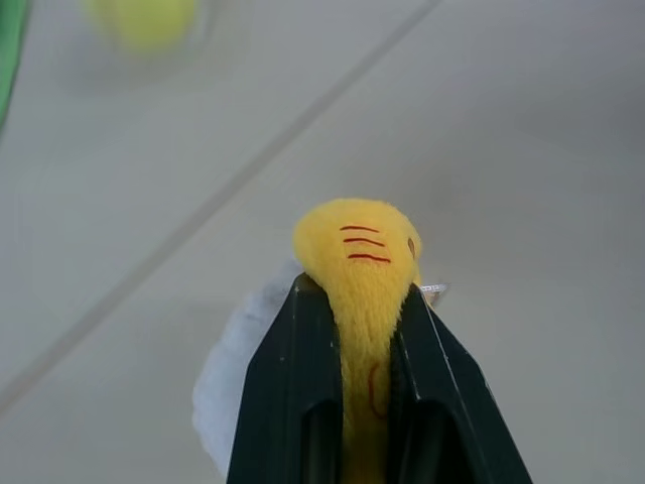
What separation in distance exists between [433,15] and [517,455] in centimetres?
22.0

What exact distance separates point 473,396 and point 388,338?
0.051 feet

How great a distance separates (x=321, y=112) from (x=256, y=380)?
0.596ft

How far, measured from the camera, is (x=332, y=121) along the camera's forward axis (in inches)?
8.34

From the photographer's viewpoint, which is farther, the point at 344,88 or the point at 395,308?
the point at 344,88

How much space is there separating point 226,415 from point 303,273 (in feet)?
0.131

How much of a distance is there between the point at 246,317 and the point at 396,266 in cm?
4.9

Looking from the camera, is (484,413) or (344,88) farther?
(344,88)

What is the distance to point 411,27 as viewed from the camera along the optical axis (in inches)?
8.35

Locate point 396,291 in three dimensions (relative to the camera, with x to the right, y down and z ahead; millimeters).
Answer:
(14, 9, 71)

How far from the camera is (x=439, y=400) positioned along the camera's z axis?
5.7cm

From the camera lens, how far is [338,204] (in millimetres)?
91

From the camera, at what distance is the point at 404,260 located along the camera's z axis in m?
0.079

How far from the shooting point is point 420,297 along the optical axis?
7.4 centimetres

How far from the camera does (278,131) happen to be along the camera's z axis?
0.724 ft

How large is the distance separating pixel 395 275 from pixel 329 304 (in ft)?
0.045

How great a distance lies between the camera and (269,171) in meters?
0.215

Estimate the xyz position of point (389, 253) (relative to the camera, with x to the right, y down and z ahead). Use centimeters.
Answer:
(1.3, 0.2, 7.8)

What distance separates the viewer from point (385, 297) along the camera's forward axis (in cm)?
6.9

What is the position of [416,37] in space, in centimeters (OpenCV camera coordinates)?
(5.1, -11.1, 20.9)
